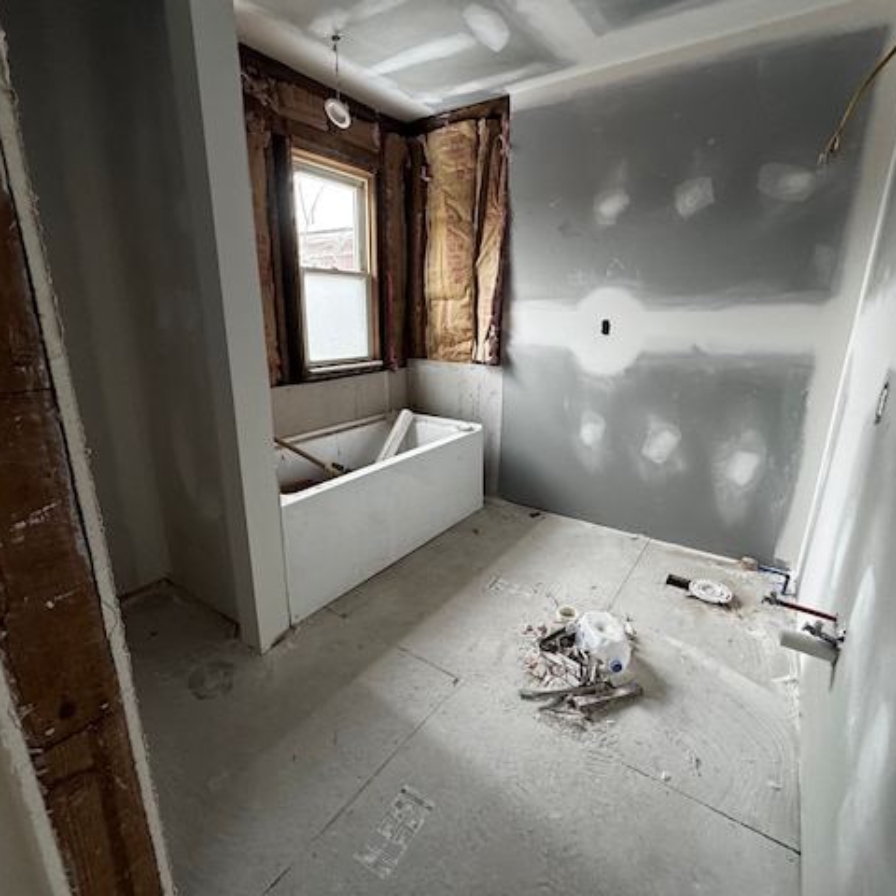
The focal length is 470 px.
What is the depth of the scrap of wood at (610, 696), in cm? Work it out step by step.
Edges: (571, 707), (642, 690)
Real size ≈ 26.5 cm
Size in pixels = √((642 − 571)² + (707 − 690)²) = 73 px
Distance = focal length × real size ÷ size in pixels = 470 × 26.5 ÷ 73 = 170.6 cm
